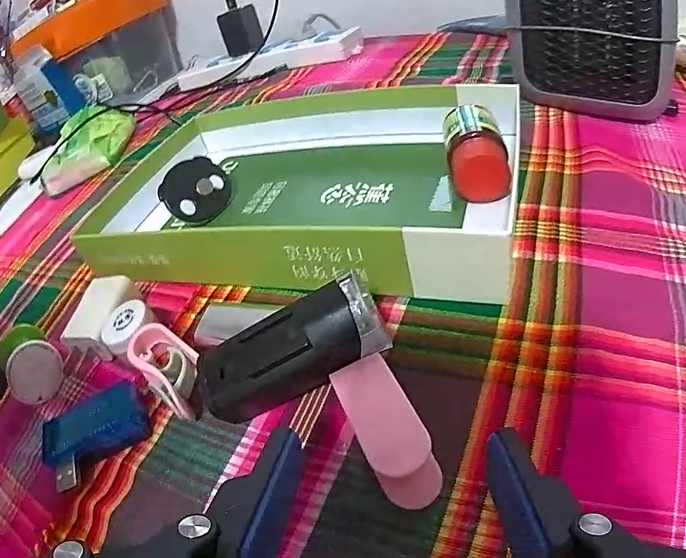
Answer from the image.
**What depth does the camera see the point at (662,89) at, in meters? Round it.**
approx. 0.22 m

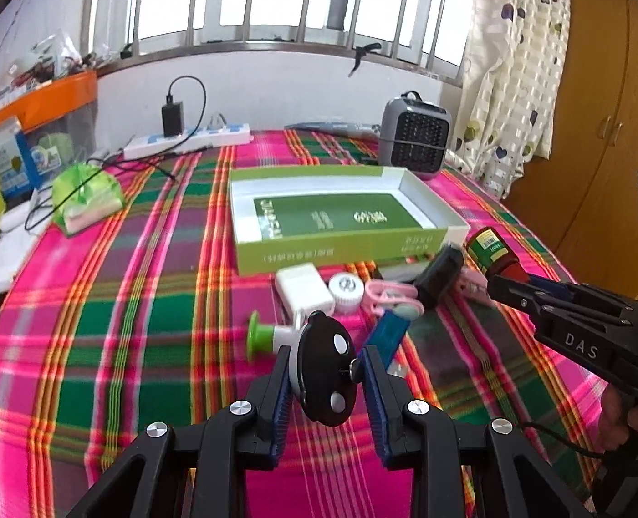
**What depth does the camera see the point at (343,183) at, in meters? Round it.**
approx. 0.36 m

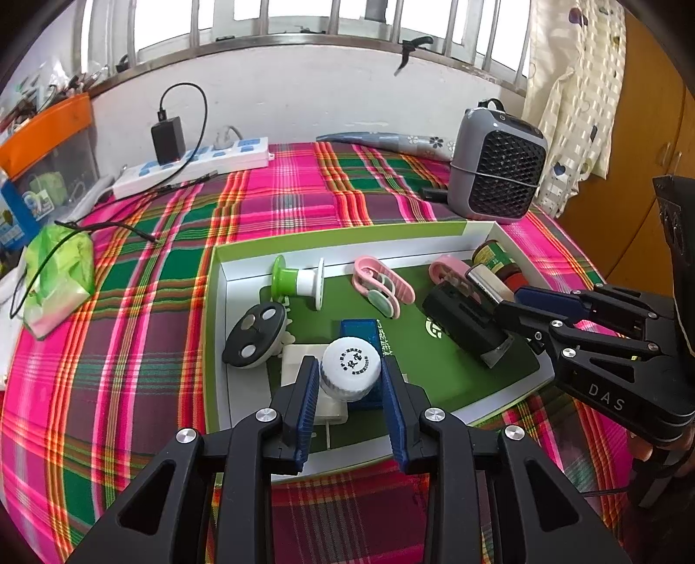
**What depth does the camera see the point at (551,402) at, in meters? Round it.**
approx. 0.14 m

